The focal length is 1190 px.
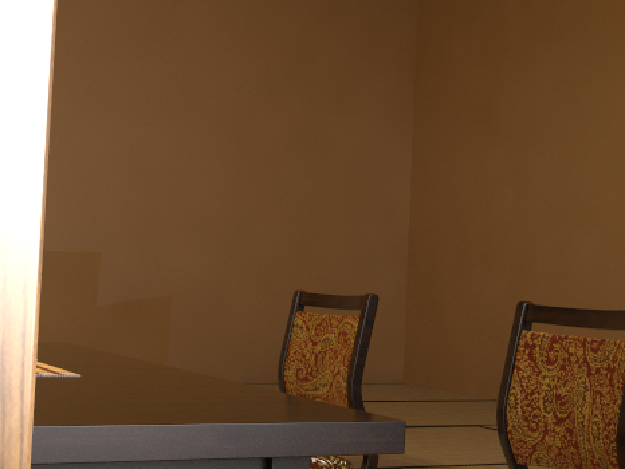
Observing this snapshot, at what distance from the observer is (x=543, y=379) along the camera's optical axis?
2.58 metres

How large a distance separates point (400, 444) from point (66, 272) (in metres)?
4.64

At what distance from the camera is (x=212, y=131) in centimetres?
665

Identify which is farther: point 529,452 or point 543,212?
point 543,212

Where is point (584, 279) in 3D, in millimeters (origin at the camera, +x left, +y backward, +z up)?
(-1312, -5735, -217)

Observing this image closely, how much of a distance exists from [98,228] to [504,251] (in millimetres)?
2166

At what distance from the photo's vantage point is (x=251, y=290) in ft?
22.1

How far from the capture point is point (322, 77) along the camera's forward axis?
697cm

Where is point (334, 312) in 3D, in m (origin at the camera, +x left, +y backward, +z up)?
(-0.13, -6.97, -0.46)

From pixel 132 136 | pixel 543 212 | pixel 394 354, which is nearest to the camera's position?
pixel 543 212

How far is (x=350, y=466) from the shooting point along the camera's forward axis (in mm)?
3198

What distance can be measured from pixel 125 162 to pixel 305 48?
1.29 m

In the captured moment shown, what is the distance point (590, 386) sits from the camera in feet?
7.98

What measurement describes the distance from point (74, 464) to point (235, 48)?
5.16 meters

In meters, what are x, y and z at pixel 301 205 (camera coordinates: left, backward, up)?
(0.07, -6.88, 0.17)

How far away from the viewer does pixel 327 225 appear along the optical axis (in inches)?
274

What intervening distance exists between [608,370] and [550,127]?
3.80 meters

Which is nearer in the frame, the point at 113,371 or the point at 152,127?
the point at 113,371

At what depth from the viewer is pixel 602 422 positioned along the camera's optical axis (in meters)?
2.35

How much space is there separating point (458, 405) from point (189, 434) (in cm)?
438

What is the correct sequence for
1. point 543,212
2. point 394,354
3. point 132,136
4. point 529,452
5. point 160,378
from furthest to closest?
point 394,354 > point 132,136 > point 543,212 > point 529,452 > point 160,378

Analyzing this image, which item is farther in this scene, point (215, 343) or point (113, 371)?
point (215, 343)

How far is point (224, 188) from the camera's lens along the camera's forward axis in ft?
21.9
